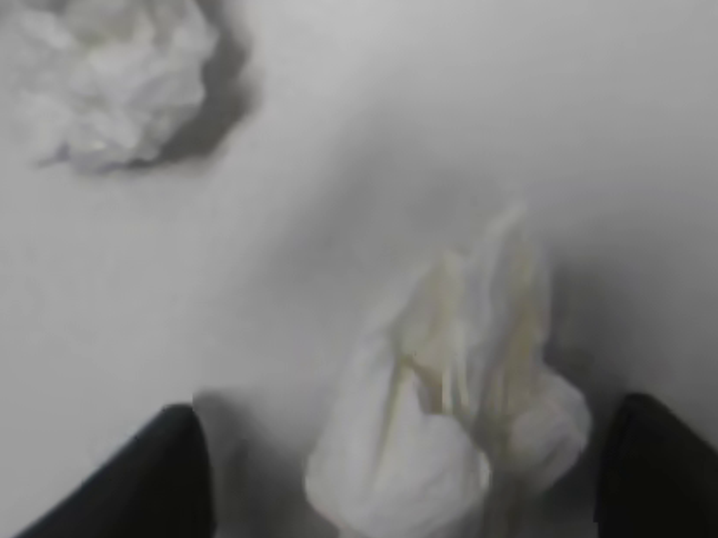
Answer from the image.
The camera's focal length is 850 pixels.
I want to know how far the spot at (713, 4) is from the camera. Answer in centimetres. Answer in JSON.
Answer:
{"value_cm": 10.3}
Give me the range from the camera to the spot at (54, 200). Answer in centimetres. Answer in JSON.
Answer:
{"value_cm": 11.9}
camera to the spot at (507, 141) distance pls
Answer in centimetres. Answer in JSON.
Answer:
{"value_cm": 11.0}
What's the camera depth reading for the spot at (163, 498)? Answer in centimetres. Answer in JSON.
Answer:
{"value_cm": 10.0}
